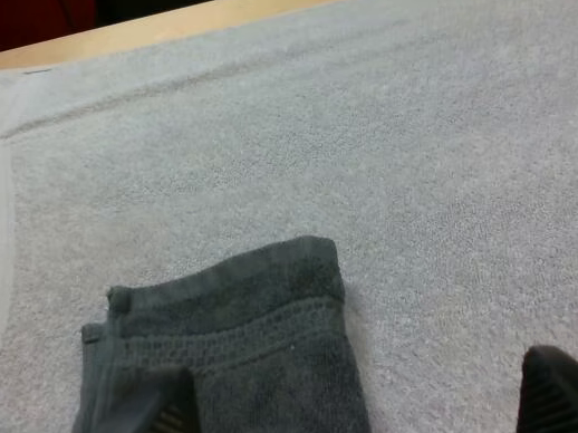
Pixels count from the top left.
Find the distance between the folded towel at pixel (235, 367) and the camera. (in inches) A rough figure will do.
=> 11
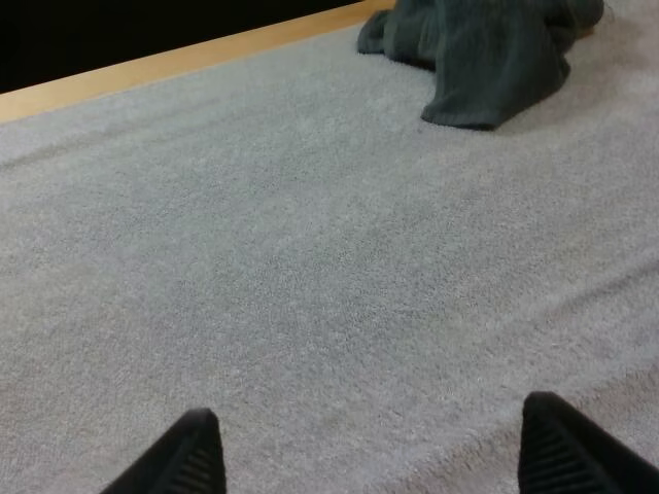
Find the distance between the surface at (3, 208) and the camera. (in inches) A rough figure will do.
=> 16
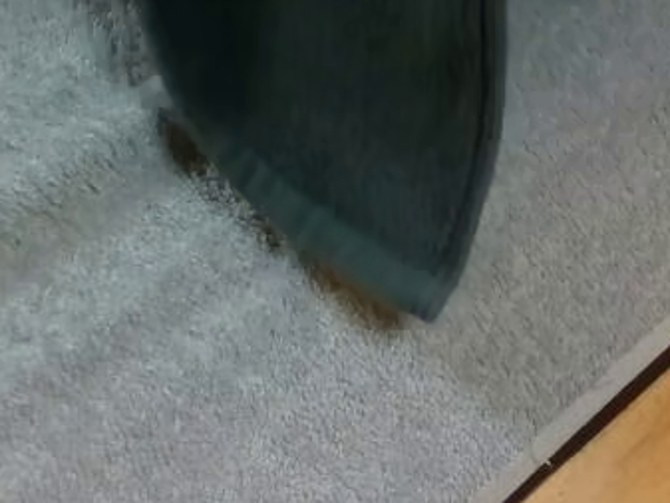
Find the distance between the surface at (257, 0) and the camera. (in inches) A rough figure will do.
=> 13
